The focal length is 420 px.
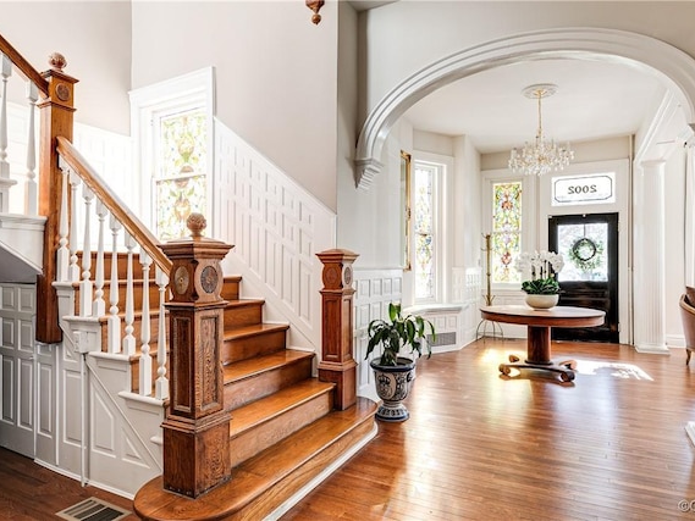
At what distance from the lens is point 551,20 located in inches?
113

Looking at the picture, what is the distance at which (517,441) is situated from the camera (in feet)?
9.50

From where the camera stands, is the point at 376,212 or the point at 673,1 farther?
the point at 376,212

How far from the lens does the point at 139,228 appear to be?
2328 mm

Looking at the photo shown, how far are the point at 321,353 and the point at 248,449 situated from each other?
1.03m

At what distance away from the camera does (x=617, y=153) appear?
6404mm

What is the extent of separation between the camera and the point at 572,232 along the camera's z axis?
22.2 ft

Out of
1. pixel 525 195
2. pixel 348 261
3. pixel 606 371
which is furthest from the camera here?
pixel 525 195

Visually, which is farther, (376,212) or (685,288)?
(685,288)

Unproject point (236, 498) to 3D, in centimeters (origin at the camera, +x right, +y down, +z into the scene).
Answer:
(-49, 106, 191)

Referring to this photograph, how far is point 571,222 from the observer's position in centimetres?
676

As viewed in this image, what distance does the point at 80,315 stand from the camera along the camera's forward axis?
2517 mm

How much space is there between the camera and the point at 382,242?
13.4 feet

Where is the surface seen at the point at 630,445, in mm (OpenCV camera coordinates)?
(1909, 1250, 2779)

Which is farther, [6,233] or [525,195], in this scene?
[525,195]

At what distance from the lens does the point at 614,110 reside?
17.3ft

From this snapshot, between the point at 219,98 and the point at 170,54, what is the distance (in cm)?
84

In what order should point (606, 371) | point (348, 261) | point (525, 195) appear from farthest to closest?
point (525, 195), point (606, 371), point (348, 261)

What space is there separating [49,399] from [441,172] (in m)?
5.41

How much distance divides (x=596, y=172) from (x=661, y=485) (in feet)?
17.9

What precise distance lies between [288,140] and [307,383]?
192cm

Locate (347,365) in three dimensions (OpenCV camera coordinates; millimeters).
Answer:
(3, 773, 3123)

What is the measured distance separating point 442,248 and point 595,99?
8.86 feet
